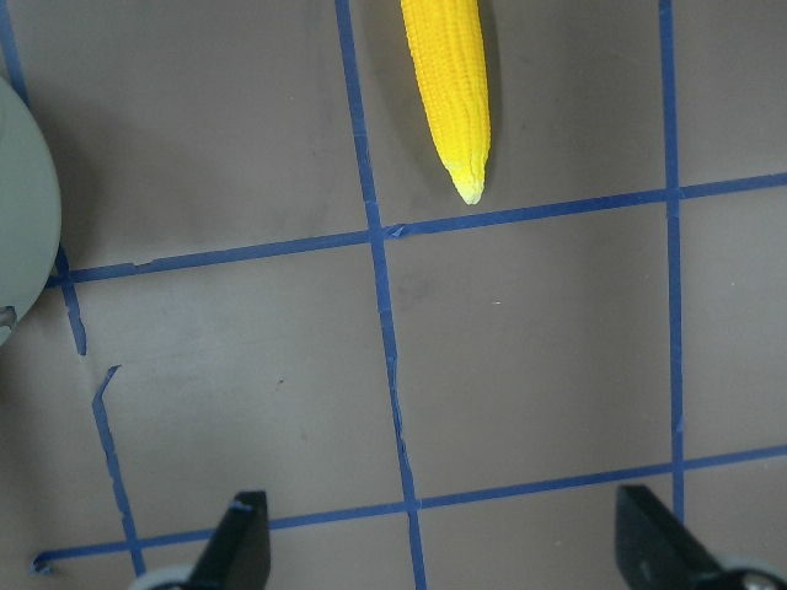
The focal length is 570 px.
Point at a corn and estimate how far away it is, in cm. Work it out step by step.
Pixel: (444, 27)
Endpoints: (424, 104), (487, 95)
Apparent size = sqrt((487 - 424)**2 + (104 - 95)**2) = 64 px
True size ~ 4.4 cm
Depth = focal length * true size / apparent size = 570 * 4.4 / 64 = 39.2 cm
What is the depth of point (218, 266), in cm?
44.8
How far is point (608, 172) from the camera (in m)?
0.445
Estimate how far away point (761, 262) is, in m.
0.467
